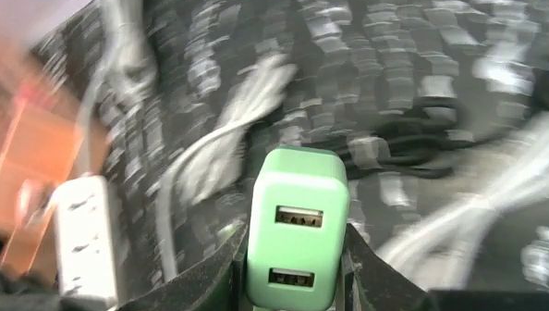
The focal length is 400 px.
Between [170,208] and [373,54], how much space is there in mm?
298

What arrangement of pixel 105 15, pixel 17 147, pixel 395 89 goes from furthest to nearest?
1. pixel 105 15
2. pixel 17 147
3. pixel 395 89

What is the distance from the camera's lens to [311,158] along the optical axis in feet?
0.40

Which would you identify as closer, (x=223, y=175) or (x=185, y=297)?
(x=185, y=297)

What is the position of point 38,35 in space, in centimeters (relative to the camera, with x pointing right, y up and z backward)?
(-37.3, 18.9, -69.3)

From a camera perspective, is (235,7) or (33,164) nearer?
(235,7)

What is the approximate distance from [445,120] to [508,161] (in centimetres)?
5.9

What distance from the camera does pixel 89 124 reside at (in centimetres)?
57.5

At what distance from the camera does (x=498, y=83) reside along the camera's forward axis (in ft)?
1.00

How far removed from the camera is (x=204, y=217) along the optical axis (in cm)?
46.5

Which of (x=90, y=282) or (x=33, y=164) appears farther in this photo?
(x=33, y=164)

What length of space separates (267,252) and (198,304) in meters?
0.04

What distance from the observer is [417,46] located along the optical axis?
346 mm

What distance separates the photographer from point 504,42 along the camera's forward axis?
306 millimetres

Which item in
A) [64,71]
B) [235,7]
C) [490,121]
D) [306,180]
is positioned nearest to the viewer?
[306,180]

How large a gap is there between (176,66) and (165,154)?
108mm

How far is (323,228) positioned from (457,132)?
0.26 metres

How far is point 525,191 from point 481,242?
6.4 cm

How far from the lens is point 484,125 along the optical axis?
30.8 cm

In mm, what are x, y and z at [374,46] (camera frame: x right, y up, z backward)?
(93, 100, -369)

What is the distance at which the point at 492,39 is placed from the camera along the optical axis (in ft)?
1.02

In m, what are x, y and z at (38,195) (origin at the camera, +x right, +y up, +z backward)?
(-0.314, -0.055, -0.568)

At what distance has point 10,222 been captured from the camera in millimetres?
571
